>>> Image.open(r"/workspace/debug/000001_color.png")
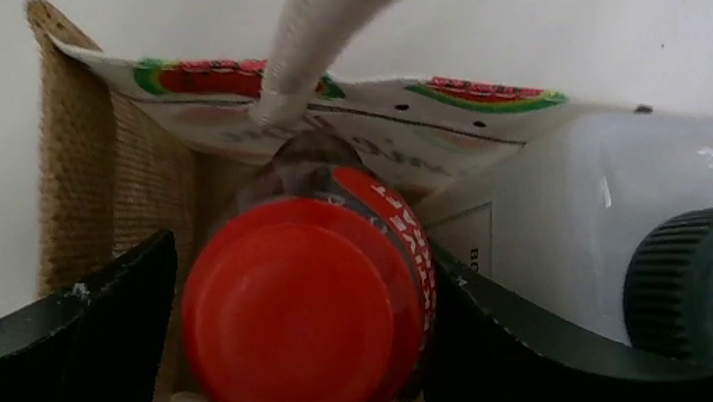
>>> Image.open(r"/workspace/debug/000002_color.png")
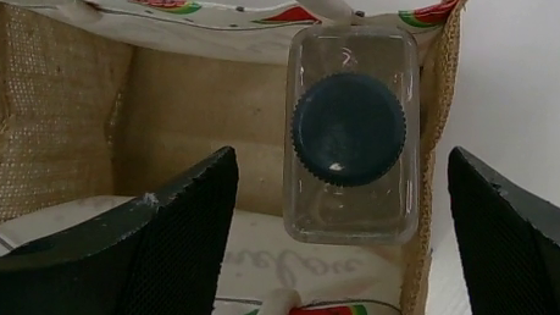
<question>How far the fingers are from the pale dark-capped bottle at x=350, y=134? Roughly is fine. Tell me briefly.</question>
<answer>Roughly 1 cm.</answer>
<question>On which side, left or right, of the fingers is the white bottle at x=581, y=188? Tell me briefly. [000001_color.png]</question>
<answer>The answer is right.</answer>
